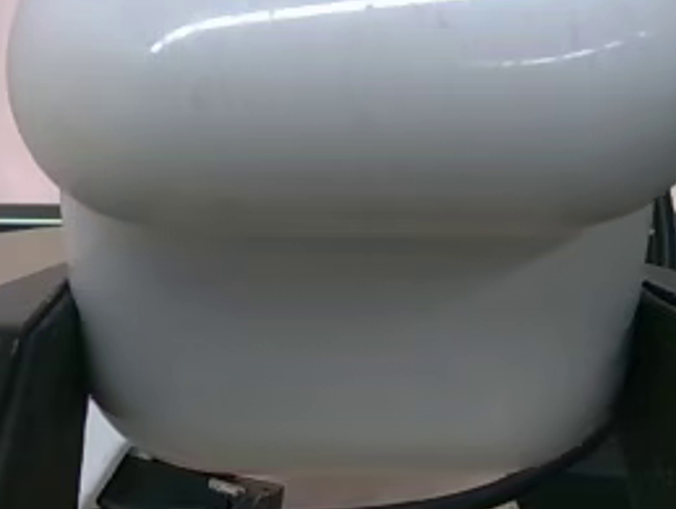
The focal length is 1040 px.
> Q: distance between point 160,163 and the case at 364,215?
1.6 cm.
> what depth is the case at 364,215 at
7.7 cm.
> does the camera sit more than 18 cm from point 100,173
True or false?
False.
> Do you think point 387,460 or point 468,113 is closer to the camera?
Point 468,113.
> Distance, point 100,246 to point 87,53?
1.8 cm.
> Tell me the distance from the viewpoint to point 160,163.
7.4 cm.
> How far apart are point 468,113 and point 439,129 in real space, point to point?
0.2 cm.
